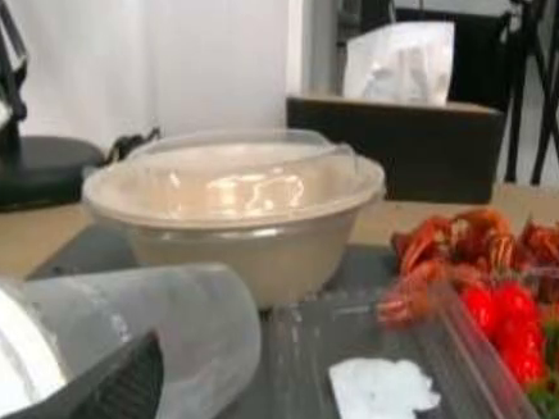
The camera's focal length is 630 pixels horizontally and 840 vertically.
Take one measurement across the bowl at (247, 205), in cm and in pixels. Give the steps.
Physical span: about 16.2 cm
Opposite edges: (127, 160), (347, 242)
Span in pixels = sqrt((347 - 127)^2 + (242 - 160)^2) = 235 px
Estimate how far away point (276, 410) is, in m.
0.33
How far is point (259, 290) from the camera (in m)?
0.41
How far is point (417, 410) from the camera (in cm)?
32.7
